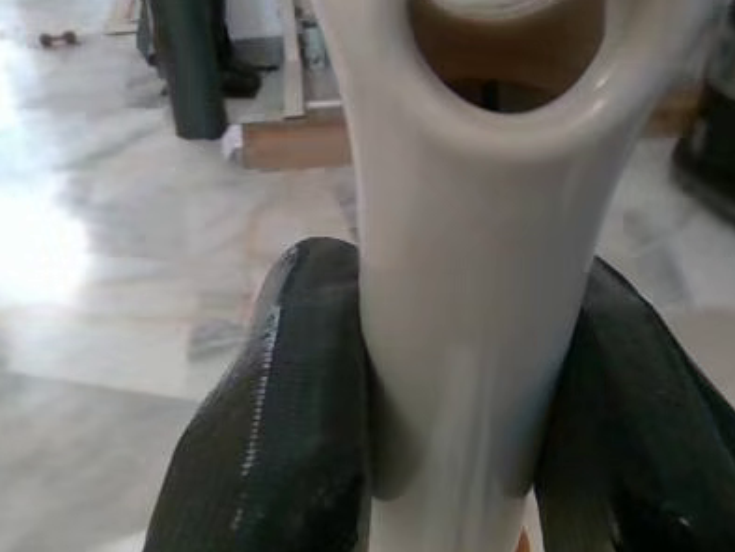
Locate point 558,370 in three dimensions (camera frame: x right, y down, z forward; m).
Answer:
(0.019, 0.009, 0.076)

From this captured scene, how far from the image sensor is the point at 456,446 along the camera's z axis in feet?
0.25

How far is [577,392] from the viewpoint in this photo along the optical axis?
75mm

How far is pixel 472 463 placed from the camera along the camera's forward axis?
0.08 meters

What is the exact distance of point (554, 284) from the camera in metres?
0.07

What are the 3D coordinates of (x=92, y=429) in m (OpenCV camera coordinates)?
(-0.378, 0.211, 1.079)

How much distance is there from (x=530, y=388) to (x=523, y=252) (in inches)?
0.71

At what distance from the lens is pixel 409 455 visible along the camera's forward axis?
7.9 cm

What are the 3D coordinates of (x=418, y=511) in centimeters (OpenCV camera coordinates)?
(0.6, 2.6, 8.5)

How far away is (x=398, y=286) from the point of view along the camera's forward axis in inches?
2.59

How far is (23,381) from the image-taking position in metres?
1.16

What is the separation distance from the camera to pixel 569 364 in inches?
3.07

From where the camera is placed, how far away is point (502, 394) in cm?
7.2
